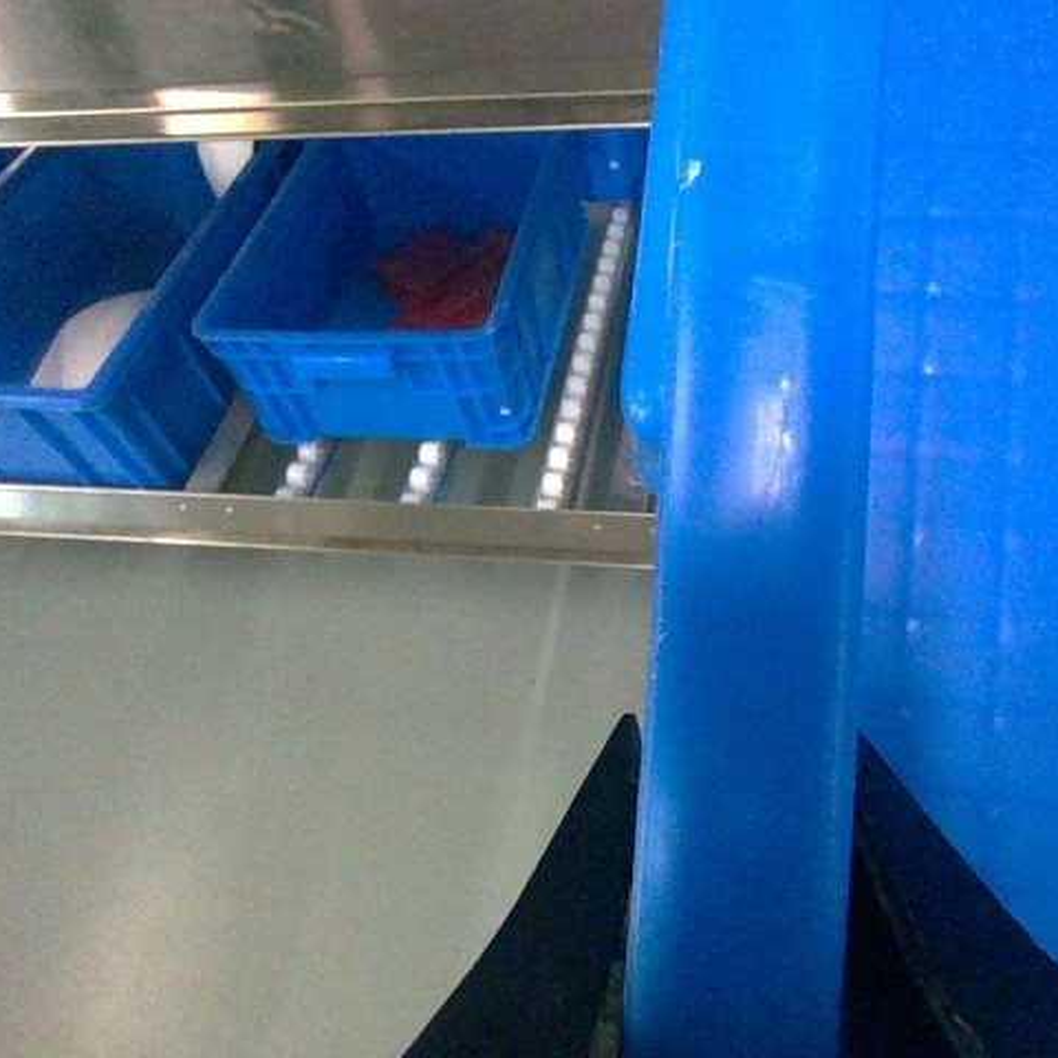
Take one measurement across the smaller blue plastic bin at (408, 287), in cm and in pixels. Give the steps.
Real size ≈ 36.6 cm
Endpoints: (220, 282), (570, 293)
Size in pixels = √((570 - 220)² + (293 - 282)²) = 350 px
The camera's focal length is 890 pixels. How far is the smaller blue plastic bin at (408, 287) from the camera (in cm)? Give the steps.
Depth = focal length · real size / size in pixels = 890 · 36.6 / 350 = 93.1 cm
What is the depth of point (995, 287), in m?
0.230
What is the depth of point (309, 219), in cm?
102.2
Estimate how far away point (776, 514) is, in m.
0.069
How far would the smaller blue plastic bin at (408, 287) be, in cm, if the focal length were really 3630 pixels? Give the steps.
Depth = focal length · real size / size in pixels = 3630 · 36.6 / 350 = 379.6 cm
